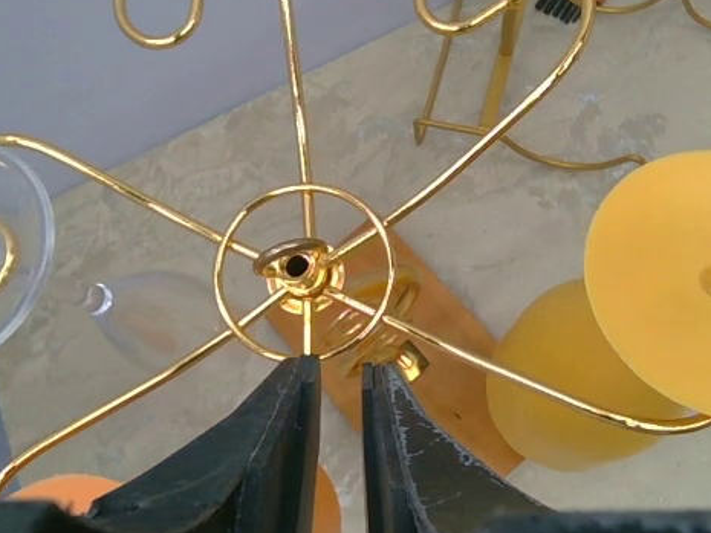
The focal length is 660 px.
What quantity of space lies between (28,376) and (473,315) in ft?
1.236

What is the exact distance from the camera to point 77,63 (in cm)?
48.8

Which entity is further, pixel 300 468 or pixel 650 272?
pixel 650 272

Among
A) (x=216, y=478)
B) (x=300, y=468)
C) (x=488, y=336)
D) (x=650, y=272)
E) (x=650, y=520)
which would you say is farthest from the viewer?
(x=488, y=336)

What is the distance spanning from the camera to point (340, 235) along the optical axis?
55.0 cm

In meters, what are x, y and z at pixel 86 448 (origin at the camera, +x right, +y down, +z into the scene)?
(-0.218, 0.147, 0.538)

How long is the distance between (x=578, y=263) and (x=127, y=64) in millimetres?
381

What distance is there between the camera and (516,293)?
51.2 cm

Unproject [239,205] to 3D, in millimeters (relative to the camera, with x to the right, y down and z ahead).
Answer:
(-100, -53, 572)

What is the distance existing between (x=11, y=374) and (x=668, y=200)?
0.553 meters

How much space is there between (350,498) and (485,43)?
0.395m

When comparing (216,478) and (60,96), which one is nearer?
(216,478)

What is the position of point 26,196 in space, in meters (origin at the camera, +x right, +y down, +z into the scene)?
(-0.102, -0.022, 0.206)

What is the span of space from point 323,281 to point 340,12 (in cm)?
41.1

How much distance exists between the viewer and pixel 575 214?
1.708 ft

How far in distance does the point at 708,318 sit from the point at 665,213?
1.22 inches

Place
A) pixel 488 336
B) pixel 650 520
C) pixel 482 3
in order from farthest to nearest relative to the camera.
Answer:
pixel 482 3, pixel 488 336, pixel 650 520

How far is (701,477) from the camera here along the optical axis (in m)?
0.457

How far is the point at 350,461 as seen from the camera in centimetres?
50.0

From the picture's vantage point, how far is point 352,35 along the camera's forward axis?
58.0 cm

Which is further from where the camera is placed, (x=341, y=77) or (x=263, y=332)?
(x=341, y=77)

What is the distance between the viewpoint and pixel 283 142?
0.581m

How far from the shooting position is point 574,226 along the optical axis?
1.701 feet
